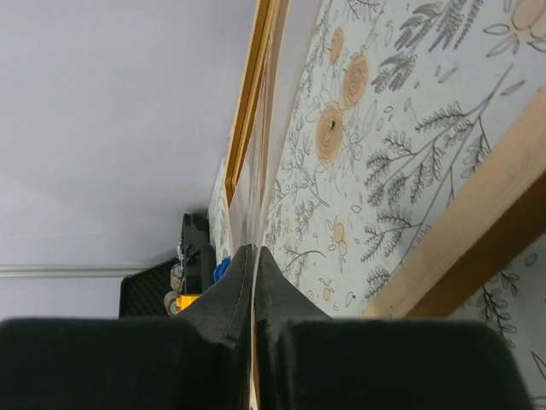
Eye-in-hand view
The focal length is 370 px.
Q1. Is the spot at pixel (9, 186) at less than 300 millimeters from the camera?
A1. no

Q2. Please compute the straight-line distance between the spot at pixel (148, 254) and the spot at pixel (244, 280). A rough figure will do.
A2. 940 millimeters

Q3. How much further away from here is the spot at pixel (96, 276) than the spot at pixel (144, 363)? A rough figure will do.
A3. 978 millimeters

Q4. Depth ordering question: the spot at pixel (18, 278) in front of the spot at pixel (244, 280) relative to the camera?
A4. no

